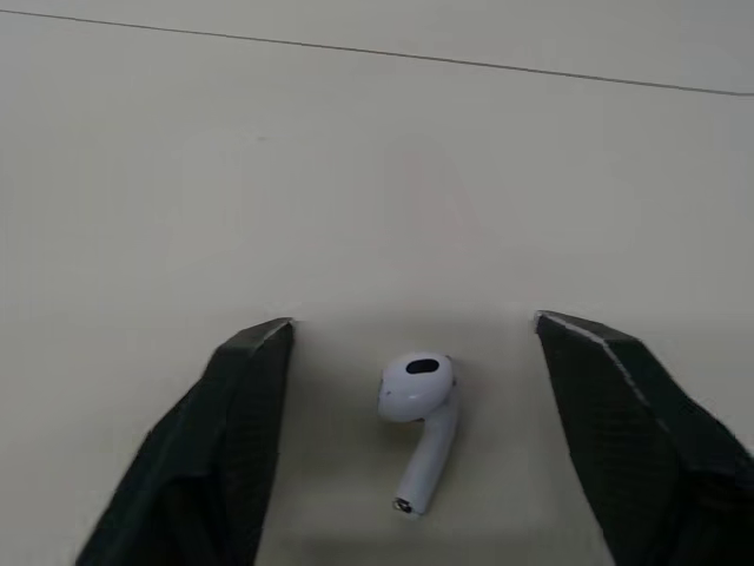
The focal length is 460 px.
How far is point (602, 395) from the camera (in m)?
0.07
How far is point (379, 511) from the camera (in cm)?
8.8
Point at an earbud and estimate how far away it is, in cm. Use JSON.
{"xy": [417, 389], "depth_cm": 9.0}
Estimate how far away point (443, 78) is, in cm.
14.6
